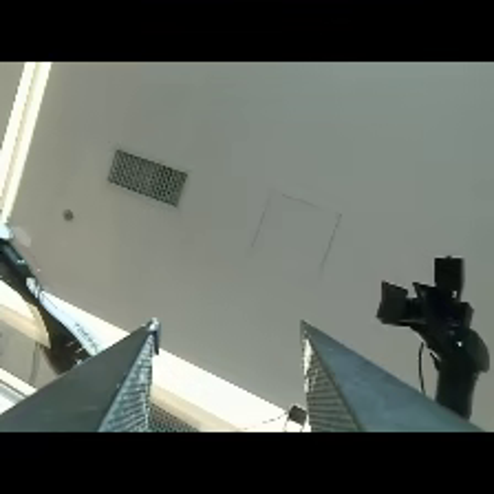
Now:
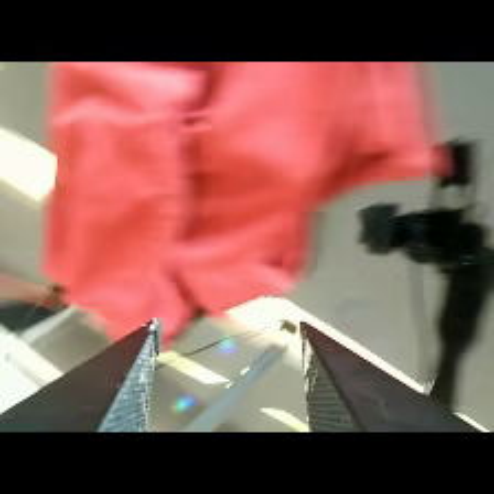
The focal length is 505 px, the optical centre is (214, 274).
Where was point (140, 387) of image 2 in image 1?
on the gripper
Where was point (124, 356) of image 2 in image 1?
on the gripper
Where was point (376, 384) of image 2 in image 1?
on the gripper
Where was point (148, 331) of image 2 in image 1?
on the gripper
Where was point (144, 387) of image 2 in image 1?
on the gripper
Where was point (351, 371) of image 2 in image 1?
on the gripper
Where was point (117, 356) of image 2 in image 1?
on the gripper
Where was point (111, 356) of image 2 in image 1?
on the gripper
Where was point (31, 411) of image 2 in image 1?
on the gripper
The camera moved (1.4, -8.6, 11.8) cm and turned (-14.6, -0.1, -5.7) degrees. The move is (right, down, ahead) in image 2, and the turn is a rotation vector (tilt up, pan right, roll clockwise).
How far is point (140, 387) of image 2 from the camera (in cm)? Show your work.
Same point in image 1: it moves with the camera, so can't triangulate
Estimated depth: about 14.3 cm
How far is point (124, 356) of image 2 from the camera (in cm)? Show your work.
Same point in image 1: it moves with the camera, so can't triangulate
Estimated depth: about 13.7 cm
